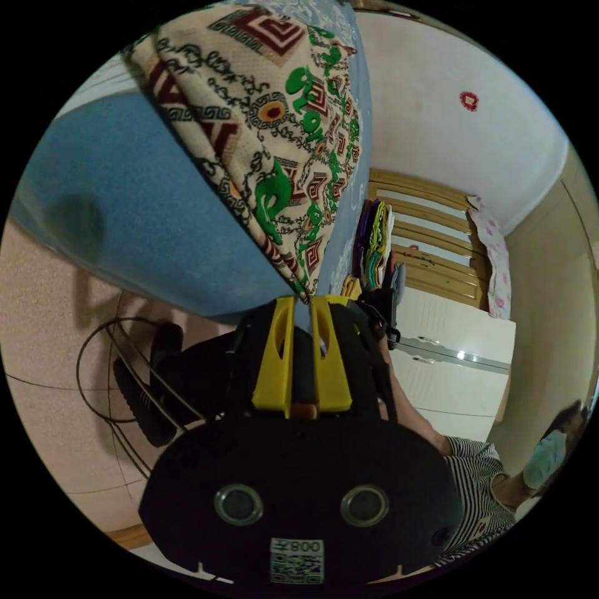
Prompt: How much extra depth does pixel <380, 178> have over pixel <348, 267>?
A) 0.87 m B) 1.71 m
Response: B

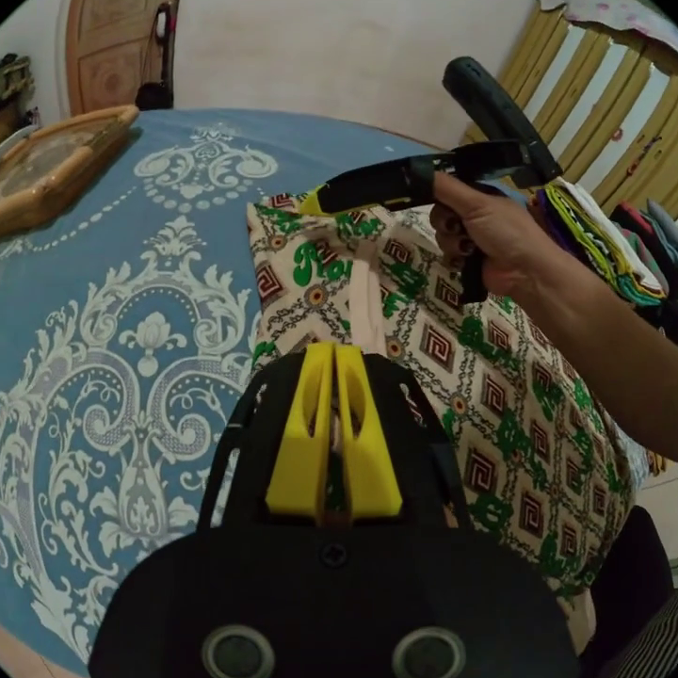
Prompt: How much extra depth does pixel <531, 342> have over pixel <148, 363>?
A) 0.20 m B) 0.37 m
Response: A

